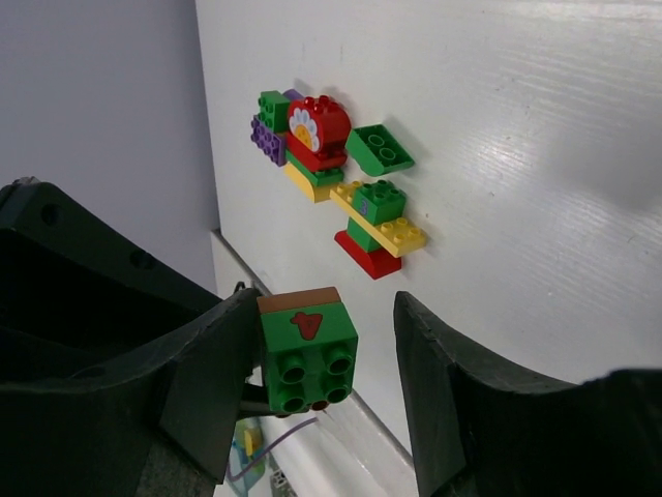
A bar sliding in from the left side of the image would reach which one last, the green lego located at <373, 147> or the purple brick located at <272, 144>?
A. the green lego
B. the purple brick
A
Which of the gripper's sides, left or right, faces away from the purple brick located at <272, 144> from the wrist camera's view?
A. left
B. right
B
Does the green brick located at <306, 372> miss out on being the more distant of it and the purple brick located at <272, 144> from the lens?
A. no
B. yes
B
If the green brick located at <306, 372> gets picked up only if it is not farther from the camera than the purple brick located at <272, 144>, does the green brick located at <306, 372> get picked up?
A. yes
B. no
A
